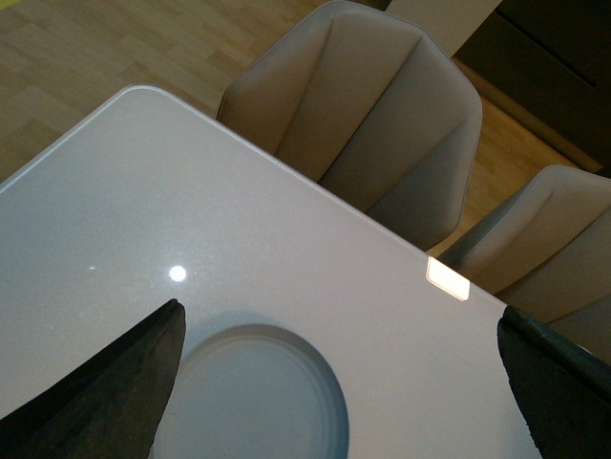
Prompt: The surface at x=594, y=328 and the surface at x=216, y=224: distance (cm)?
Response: 82.1 cm

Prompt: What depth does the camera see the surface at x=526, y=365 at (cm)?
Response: 8.8 cm

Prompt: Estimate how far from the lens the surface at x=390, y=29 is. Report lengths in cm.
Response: 62.7 cm

